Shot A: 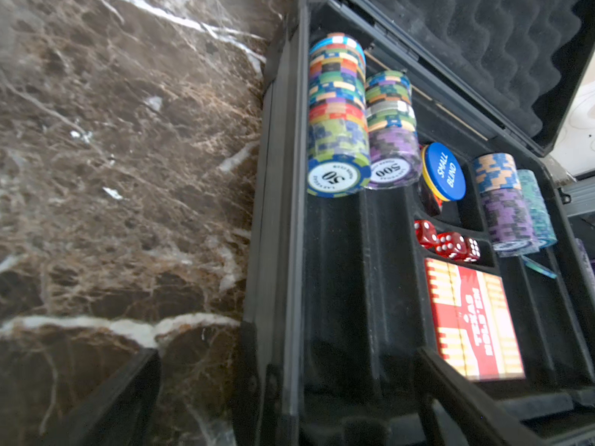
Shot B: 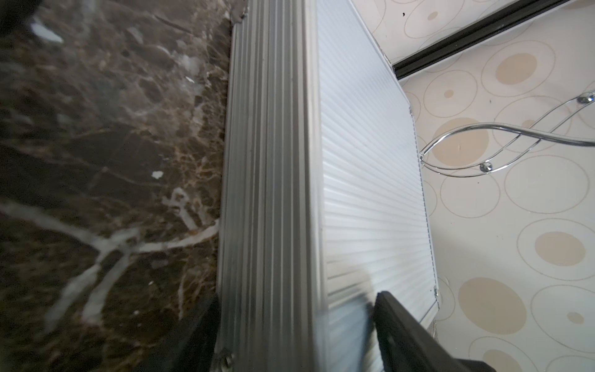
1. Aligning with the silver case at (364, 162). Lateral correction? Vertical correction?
3.8 cm right; 4.7 cm up
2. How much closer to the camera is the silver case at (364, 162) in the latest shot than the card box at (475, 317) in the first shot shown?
5.2 cm
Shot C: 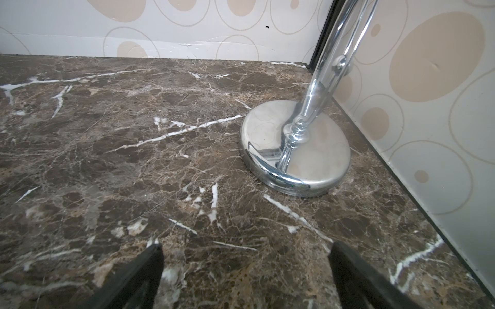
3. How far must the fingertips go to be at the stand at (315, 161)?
14.1 cm
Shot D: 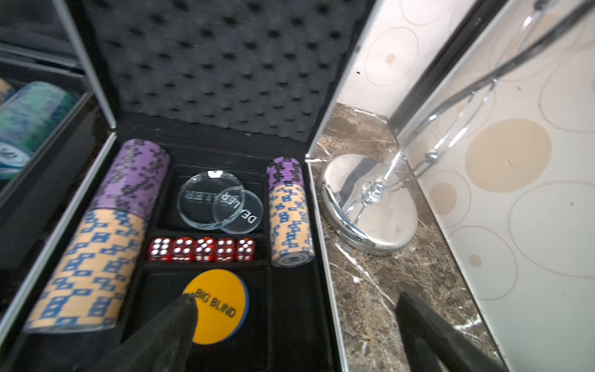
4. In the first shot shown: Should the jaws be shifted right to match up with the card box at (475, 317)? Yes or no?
Yes
